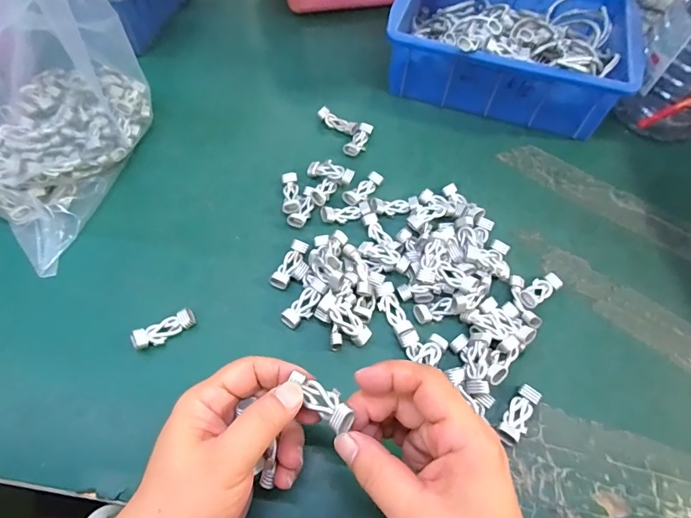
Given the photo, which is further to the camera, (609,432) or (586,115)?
(586,115)

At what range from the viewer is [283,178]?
39.5cm

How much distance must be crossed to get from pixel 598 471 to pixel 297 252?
26.5cm

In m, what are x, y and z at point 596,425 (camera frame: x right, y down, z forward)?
(0.177, 0.118, 0.303)

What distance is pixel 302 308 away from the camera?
33.1 centimetres

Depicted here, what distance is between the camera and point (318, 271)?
0.338m

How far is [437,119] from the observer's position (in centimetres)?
46.5

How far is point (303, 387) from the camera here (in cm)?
24.1

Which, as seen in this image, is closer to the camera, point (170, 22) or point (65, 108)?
point (65, 108)

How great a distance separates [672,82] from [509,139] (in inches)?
6.28

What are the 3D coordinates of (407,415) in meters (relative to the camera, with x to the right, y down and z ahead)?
(0.033, 0.084, 0.230)

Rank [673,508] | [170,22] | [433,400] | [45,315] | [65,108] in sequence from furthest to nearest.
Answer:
[170,22] > [65,108] > [45,315] > [673,508] > [433,400]

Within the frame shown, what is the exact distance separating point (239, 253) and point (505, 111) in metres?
0.313

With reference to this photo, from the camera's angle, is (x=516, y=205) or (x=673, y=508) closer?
(x=673, y=508)

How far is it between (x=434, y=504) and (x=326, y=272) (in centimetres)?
18.0

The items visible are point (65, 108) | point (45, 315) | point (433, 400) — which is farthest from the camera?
point (65, 108)

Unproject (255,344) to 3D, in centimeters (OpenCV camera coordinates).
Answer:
(-6.8, 6.5, 32.1)

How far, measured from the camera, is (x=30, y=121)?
1.254 feet

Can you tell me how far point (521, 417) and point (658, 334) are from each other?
141 millimetres

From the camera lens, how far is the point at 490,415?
0.979 ft

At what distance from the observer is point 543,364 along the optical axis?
32.3 centimetres

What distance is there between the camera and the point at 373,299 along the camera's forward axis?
1.108 ft

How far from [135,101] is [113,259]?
16.5 centimetres
